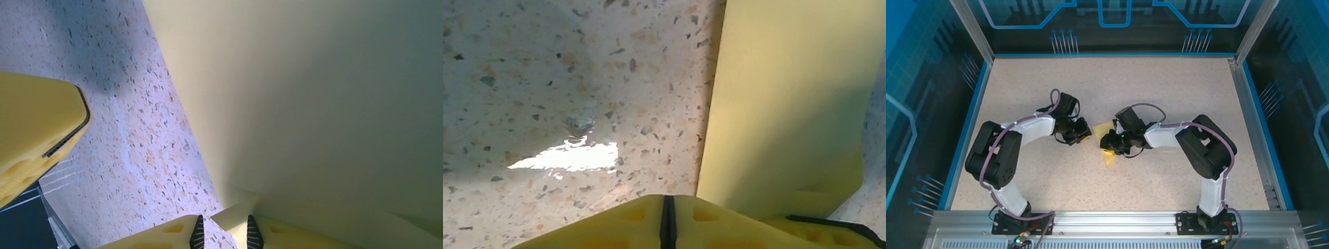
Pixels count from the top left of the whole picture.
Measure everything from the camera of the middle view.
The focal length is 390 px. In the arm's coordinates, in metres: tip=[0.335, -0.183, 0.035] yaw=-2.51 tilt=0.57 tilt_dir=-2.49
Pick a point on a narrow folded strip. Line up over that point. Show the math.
Narrow folded strip: at (793, 91)
Spot straight below the gripper: (622, 155)
Error right in the image ≈ 0.068 m
Error up in the image ≈ 0.003 m
Image right, in the arm's axes = (cos(yaw), sin(yaw)) = (cos(-2.51), sin(-2.51)) = (-0.807, -0.590)
Image up, in the arm's axes = (-sin(yaw), cos(yaw)) = (0.590, -0.807)
Move = error right · image right + error up · image up = 0.068 · (-0.807, -0.590) + 0.003 · (0.590, -0.807) = (-0.053, -0.043) m
Target = tip + move = (0.335, -0.183) + (-0.053, -0.043) = (0.282, -0.226) m
Distance to move = √((-0.053)² + (-0.043)²) = 0.068 m
Lined up to begin with (within 0.02 m)? 0.068 ≥ 0.02, so no
